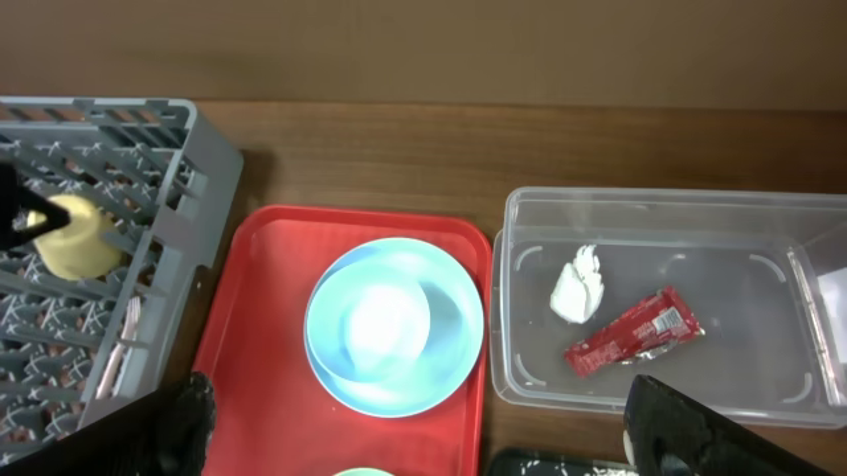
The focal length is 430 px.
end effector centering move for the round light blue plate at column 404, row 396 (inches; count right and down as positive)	(-0.7, 9.8)
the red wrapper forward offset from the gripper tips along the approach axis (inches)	10.8
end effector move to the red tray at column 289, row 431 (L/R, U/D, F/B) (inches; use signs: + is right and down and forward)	(-5.2, 11.1, 9.2)
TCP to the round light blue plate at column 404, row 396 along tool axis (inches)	9.8
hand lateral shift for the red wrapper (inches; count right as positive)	9.1
